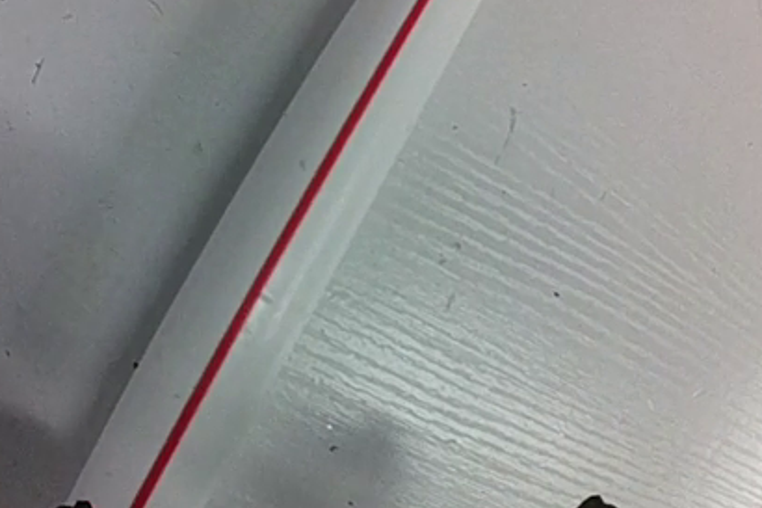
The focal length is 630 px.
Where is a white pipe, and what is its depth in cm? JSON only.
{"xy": [389, 51], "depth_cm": 15.2}
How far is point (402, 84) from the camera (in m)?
0.152
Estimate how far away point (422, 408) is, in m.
0.143
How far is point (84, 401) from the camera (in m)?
0.128
